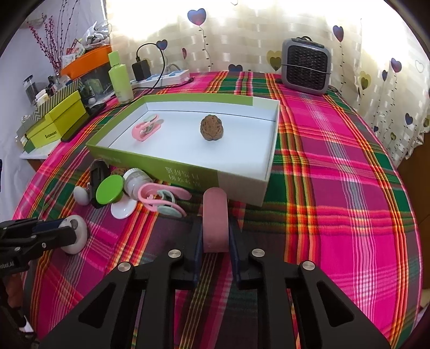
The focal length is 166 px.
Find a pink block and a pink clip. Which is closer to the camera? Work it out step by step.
Pink block: pixel (215, 219), depth ~ 11.3 cm
Pink clip: pixel (146, 130), depth ~ 21.9 cm
Comparison: 11.3 < 21.9
Answer: pink block
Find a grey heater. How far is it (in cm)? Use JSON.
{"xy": [306, 66], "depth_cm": 25.7}
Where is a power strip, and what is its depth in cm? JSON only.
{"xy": [160, 78], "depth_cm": 39.7}
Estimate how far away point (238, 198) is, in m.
0.140
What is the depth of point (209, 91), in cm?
32.6
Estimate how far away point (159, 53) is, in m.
0.464
